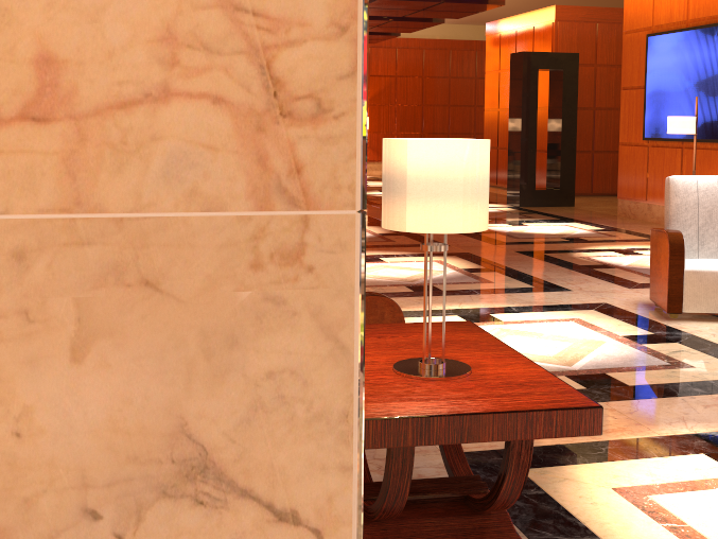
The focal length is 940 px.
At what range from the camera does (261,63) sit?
1.23m

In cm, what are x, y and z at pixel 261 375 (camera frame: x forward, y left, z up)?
(130, 13, -14)

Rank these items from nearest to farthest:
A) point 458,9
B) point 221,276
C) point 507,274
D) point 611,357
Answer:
point 221,276
point 611,357
point 507,274
point 458,9

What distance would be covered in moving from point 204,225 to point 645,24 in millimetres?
12787

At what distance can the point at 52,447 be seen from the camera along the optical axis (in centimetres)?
124

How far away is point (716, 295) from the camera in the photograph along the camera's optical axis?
6430 millimetres

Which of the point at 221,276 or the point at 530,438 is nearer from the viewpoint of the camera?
the point at 221,276

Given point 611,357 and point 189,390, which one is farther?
point 611,357

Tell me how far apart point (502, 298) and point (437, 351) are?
158 inches

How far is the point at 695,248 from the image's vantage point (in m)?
6.79

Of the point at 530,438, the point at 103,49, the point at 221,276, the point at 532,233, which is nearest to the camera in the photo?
the point at 103,49

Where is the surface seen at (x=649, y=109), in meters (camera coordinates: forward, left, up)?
(12.77, -3.98, 2.19)

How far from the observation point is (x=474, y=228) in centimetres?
283

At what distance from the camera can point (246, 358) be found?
4.23 feet

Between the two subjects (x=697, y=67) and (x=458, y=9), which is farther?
(x=458, y=9)

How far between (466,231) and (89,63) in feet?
5.82

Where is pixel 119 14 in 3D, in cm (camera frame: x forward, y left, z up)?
(118, 31, 33)

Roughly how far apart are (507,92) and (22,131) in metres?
18.5

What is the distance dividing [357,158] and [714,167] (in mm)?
11218

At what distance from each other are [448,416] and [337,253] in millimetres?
1368

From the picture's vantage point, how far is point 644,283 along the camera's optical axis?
795cm

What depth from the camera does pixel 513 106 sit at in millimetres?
15212

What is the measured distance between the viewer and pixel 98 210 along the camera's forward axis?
47.6 inches
